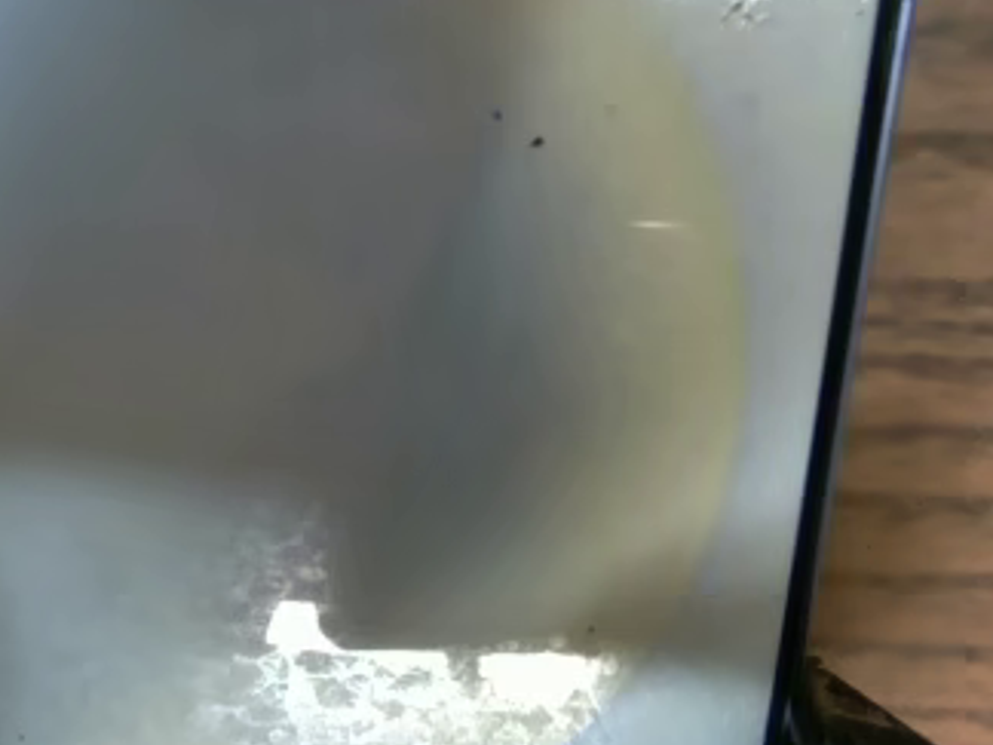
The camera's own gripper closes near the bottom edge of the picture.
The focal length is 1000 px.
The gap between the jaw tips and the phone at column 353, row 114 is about 0.06 m.
